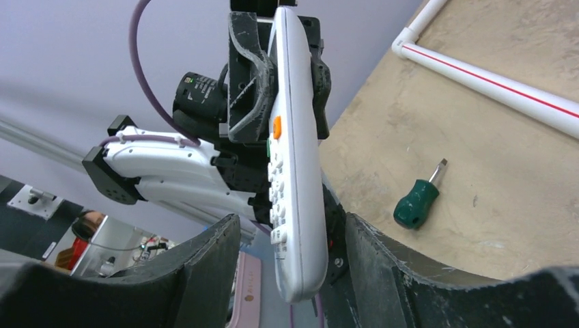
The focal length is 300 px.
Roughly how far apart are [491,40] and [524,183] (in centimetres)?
22.9

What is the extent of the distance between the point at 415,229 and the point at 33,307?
0.37m

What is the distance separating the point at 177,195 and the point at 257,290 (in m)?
0.28

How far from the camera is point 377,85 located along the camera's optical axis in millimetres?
615

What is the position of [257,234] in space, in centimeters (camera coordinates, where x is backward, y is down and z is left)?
(-79.1, 17.8, 10.0)

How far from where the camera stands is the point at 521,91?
11.46 inches

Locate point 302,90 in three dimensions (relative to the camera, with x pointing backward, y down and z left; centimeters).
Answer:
(-13.6, -3.5, -0.3)

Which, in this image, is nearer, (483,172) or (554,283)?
(554,283)

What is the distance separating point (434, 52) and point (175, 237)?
82.9 cm

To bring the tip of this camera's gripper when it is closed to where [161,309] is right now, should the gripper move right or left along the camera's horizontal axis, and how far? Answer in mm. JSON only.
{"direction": "left", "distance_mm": 26}

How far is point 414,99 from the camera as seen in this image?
18.97 inches

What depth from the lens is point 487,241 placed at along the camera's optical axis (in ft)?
0.91

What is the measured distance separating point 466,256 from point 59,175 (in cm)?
92.9

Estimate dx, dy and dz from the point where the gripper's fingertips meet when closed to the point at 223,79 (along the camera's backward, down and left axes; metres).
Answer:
(-0.156, -0.117, 0.072)

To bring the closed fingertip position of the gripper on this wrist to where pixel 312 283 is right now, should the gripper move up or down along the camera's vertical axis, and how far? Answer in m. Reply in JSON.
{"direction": "down", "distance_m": 0.017}

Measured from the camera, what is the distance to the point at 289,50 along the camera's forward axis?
141 millimetres

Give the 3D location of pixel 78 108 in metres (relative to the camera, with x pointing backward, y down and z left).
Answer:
(-0.649, -0.132, 0.480)

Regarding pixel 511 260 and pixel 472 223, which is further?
pixel 472 223

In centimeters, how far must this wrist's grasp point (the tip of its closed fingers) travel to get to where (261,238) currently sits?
63.2

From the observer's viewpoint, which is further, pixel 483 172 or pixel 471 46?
pixel 471 46

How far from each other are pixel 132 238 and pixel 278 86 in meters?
1.16

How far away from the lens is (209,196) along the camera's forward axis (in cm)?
44.6

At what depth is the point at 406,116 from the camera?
0.48 metres

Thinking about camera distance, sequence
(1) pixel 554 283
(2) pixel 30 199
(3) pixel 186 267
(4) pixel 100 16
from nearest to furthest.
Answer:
(1) pixel 554 283, (3) pixel 186 267, (4) pixel 100 16, (2) pixel 30 199

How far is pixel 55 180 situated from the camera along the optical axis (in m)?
0.78

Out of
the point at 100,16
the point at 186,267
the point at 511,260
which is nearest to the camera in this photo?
the point at 186,267

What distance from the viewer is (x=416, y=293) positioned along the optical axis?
61mm
